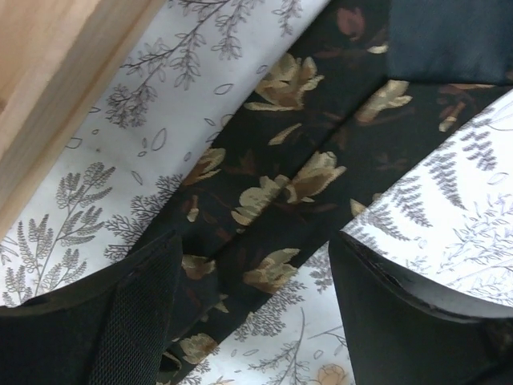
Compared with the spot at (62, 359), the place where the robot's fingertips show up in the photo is higher.
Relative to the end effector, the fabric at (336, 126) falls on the right.
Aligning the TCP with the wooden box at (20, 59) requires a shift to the left.
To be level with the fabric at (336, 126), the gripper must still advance 3.6 cm.
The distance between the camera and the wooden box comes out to 13.5 cm.
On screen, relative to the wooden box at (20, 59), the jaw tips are lower.
